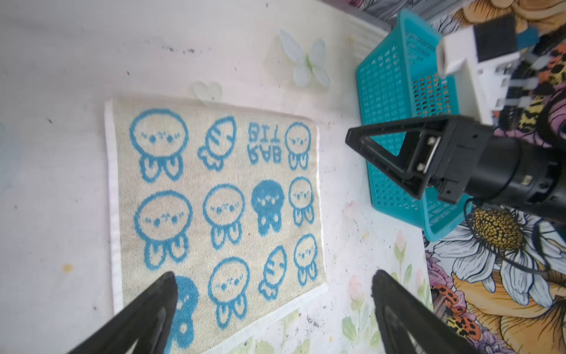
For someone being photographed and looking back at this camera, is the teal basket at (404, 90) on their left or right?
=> Left.
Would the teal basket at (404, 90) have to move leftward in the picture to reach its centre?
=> Yes.
